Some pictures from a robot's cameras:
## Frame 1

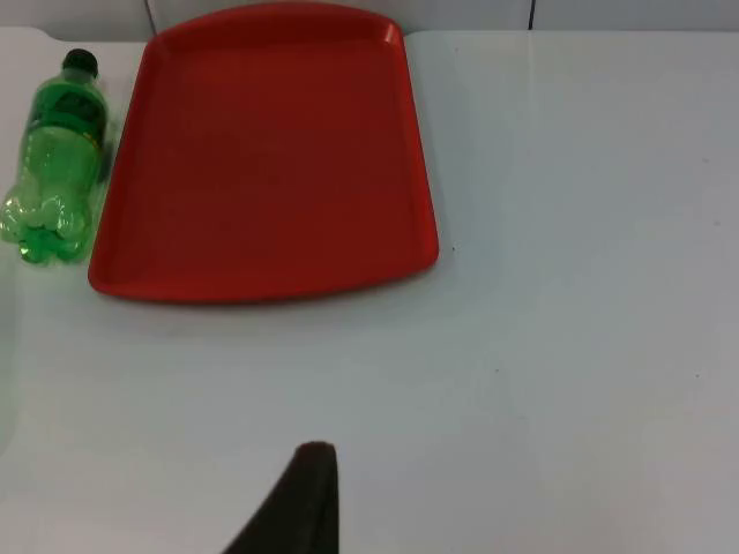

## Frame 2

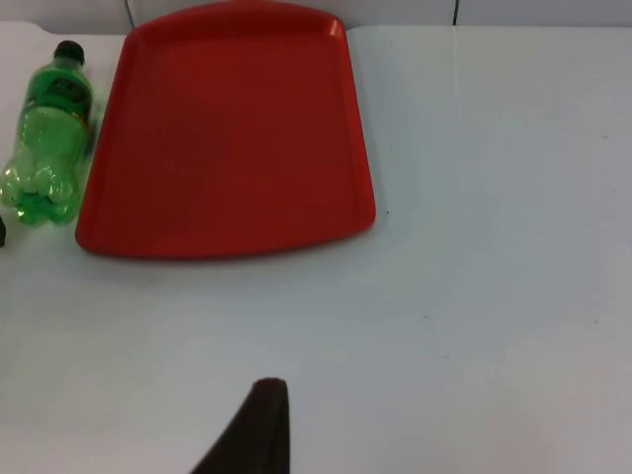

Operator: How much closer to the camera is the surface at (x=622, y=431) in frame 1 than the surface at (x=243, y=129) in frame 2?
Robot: 180 millimetres.
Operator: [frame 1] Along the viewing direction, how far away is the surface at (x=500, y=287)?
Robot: About 502 millimetres.
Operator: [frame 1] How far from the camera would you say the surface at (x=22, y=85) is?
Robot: About 692 millimetres.
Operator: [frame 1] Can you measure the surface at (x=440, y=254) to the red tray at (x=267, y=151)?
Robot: About 188 millimetres.
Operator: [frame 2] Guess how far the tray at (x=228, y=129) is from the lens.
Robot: About 606 millimetres.
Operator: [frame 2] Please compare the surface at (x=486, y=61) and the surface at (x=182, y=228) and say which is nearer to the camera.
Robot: The surface at (x=182, y=228).
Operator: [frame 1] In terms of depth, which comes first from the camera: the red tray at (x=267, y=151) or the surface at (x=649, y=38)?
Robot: The red tray at (x=267, y=151).
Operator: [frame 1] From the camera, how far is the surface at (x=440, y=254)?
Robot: About 525 millimetres.
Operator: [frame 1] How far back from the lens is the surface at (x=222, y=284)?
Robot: About 502 millimetres.
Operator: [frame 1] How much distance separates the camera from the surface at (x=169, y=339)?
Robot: About 484 millimetres.
